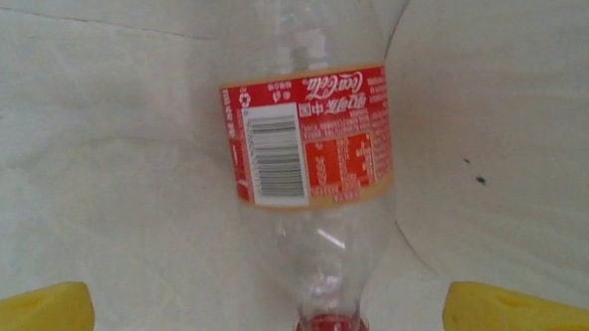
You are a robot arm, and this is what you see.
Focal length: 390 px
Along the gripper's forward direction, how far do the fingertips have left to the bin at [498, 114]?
Around 5.8 centimetres to go.

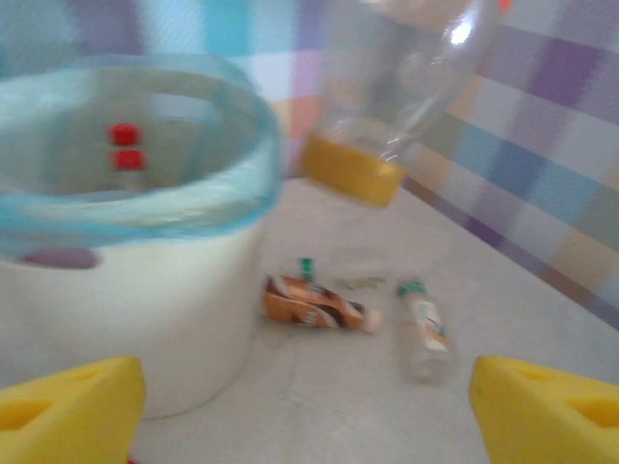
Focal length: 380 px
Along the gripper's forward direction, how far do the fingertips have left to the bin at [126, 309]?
Around 15.8 centimetres to go.

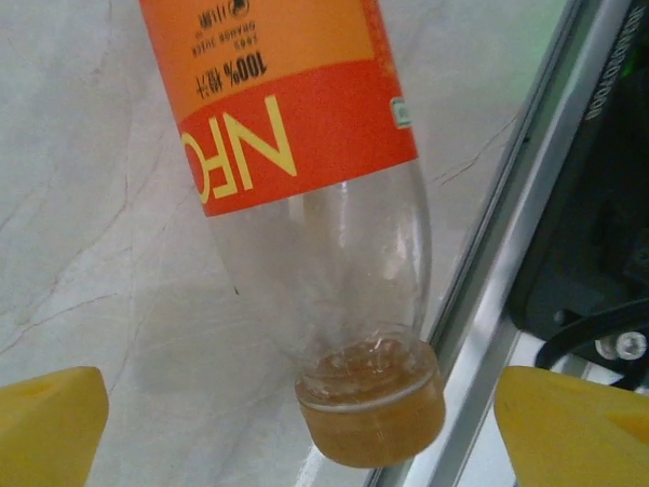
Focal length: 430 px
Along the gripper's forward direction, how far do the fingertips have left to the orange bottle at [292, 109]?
Around 1.7 centimetres to go.

